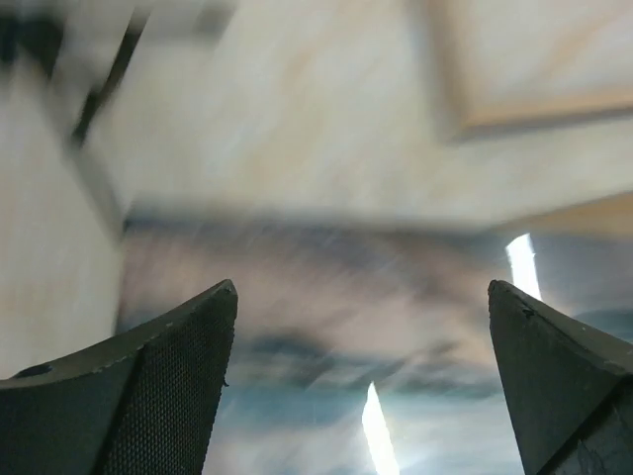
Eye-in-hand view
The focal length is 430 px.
> As seen in the photo, which lies farther from the camera: pixel column 184, row 291 or pixel column 221, row 314?
pixel column 184, row 291
> I want to know how far pixel column 77, row 86 is from the camera.
34.4 centimetres
> What's the distance from my viewpoint to pixel column 190, row 317?
11.4 centimetres
